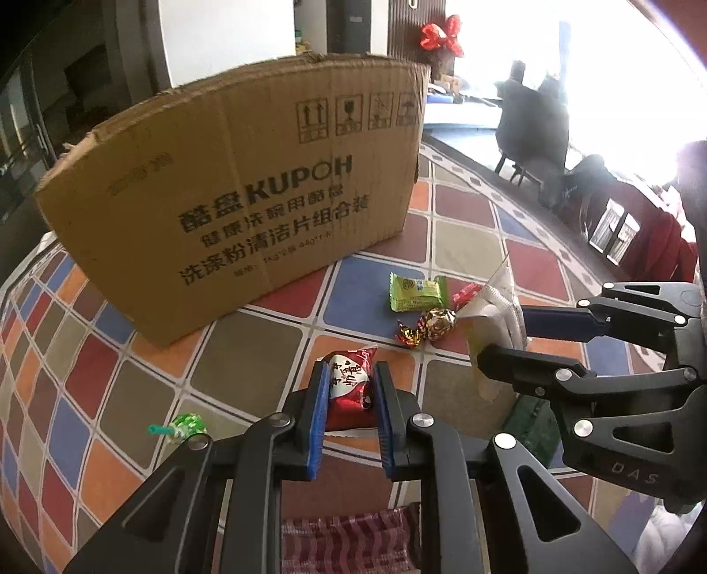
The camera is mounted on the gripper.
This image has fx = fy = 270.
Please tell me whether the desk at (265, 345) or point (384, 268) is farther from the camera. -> point (384, 268)
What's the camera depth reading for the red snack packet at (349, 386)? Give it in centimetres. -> 11.4
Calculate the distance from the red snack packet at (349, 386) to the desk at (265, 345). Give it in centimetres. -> 8.6
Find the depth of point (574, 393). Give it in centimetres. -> 6.9
